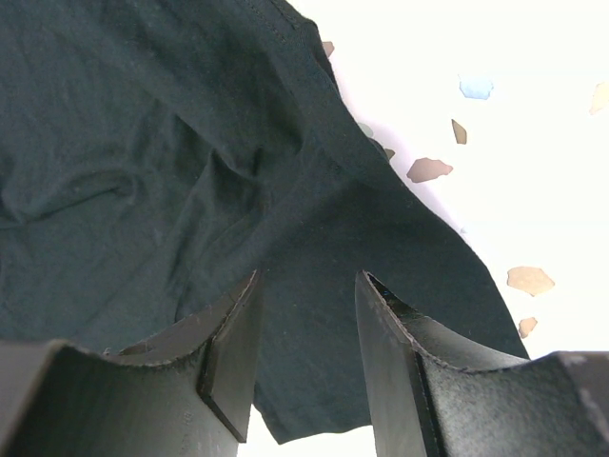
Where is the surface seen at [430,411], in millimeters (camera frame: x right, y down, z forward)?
(21, 31, 66)

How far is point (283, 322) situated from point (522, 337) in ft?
0.45

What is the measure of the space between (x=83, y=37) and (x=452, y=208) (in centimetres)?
21.7

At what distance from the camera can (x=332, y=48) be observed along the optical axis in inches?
7.01

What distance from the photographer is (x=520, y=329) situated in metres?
0.19

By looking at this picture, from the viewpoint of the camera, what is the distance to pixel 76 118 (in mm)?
246

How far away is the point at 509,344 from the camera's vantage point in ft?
0.64

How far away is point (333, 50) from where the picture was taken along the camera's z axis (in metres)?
0.18

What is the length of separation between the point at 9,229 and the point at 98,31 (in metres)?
0.21

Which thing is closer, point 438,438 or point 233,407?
point 438,438

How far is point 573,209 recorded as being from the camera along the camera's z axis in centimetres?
16.6

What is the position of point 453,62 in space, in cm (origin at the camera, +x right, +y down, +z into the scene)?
(6.2, -7.5, 16.3)

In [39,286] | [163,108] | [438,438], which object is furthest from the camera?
[39,286]

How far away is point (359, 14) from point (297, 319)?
17.2cm

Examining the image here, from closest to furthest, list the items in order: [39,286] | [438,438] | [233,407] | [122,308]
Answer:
[438,438], [233,407], [122,308], [39,286]

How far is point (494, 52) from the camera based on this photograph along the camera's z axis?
0.16 meters

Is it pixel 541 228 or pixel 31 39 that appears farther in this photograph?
pixel 31 39

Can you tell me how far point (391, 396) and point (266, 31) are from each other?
158mm

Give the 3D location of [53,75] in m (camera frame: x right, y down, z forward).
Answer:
(-0.169, -0.104, 0.241)

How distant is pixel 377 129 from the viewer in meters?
0.18

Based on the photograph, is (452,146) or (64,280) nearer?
(452,146)

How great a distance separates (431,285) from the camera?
198 mm

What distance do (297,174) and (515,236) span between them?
11.2cm
